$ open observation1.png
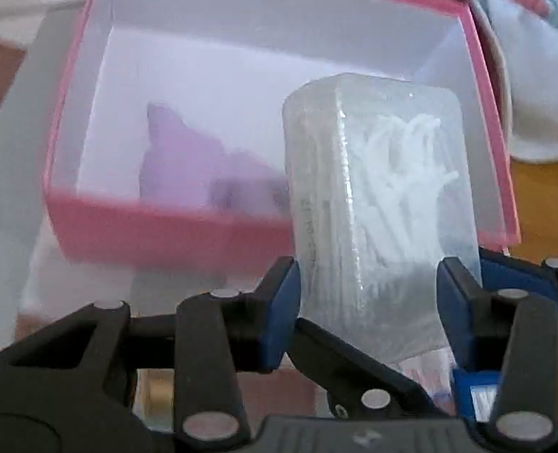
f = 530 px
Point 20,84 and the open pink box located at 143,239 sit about 18.0 cm from each other.
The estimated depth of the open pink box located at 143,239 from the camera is 29.0 cm.
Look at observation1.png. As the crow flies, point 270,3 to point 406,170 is 27.4 cm.
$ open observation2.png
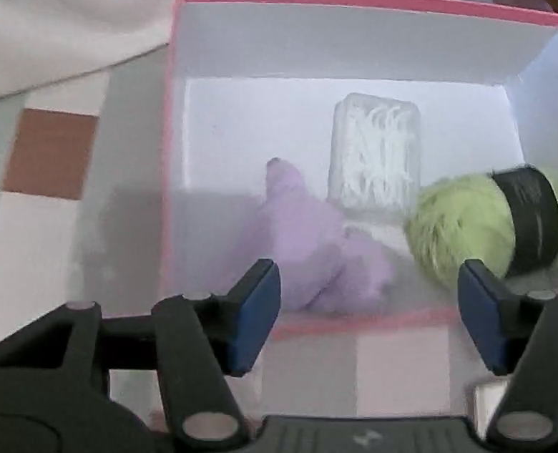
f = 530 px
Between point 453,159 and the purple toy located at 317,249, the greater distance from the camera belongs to point 453,159.
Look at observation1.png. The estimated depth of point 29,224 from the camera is 32.9 cm.
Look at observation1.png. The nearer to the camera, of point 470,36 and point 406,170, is point 406,170.
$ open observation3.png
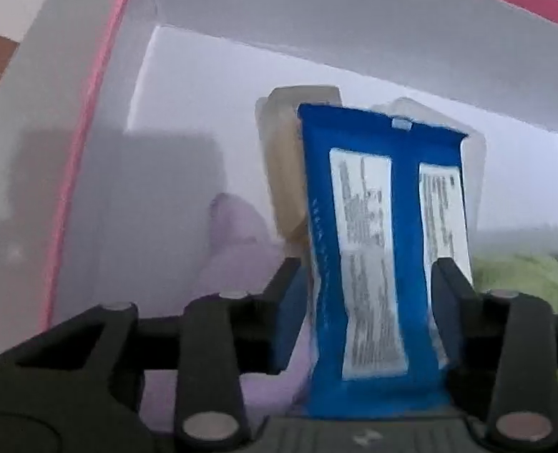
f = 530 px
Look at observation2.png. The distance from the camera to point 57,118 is 36.7 cm.
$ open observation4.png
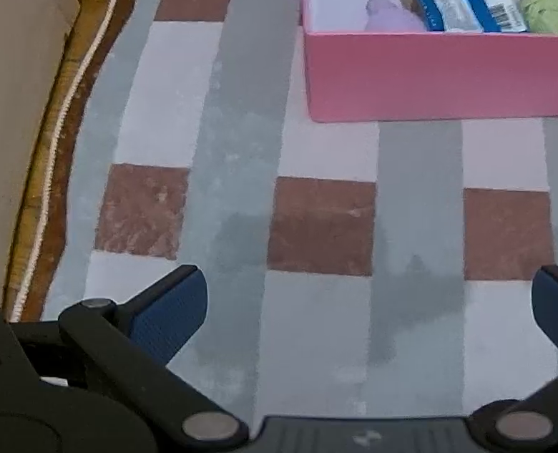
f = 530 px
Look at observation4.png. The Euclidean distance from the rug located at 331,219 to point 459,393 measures 14.3 cm.
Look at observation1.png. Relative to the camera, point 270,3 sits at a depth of 37.5 cm.
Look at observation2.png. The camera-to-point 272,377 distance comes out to 33.2 cm.
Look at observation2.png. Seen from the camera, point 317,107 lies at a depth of 39.0 cm.
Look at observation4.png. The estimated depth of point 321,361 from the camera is 33.0 cm.
